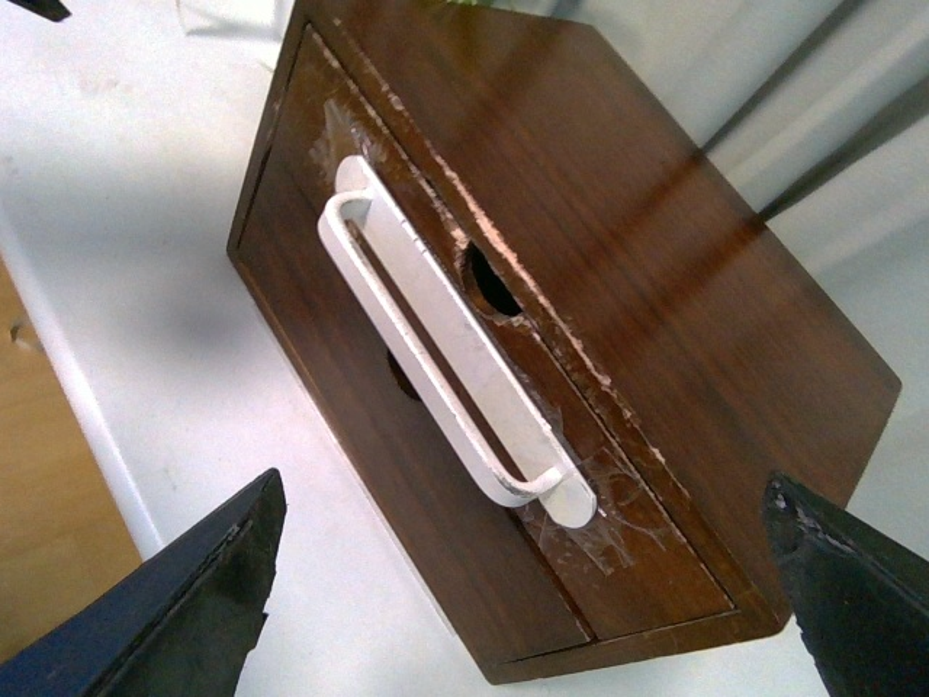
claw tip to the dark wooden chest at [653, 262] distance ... 235 millimetres
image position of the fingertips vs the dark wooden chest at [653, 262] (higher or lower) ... lower
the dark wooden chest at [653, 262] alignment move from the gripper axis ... 91 millimetres right; 40 millimetres down
